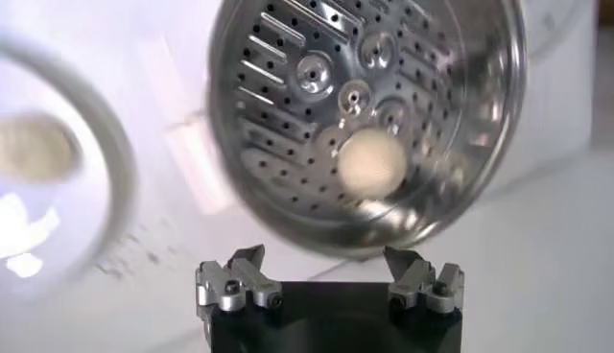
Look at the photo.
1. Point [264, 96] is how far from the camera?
Roughly 12.3 inches from the viewpoint.
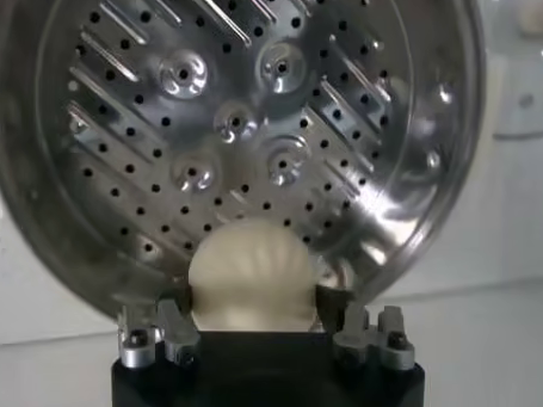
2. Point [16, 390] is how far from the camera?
Roughly 16.4 inches from the viewpoint.
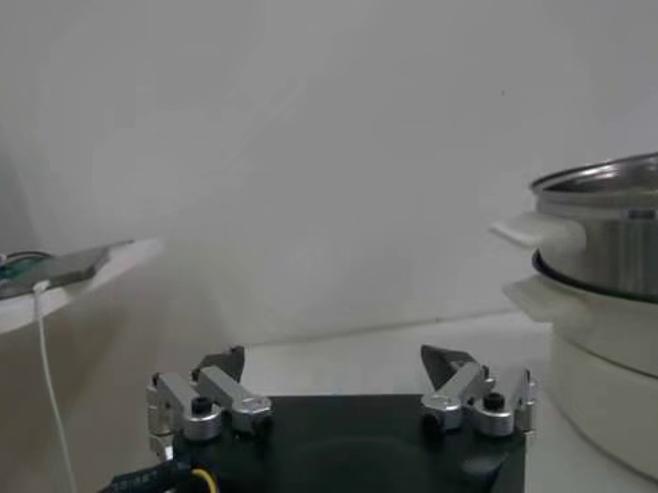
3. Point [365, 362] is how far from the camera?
Roughly 24.0 inches from the viewpoint.
